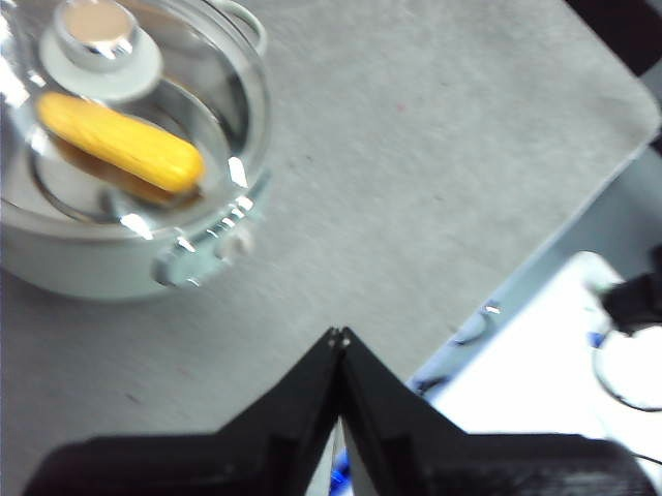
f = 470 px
**If a loop walks image rows from top to bottom, which of the corn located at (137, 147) or the lid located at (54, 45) does it hit last?
(A) the lid
(B) the corn**
(B)

**To set a cup down right next to the lid, which side of the image should it go on, right or left?
(A) left
(B) right**
(A)

**Which side of the frame, right or left, is free of the corn?
(A) left
(B) right**
(B)

**Sorting by position in the frame with the lowest in the image listed first, which of the corn or the lid comes first?
(A) the corn
(B) the lid**
(A)

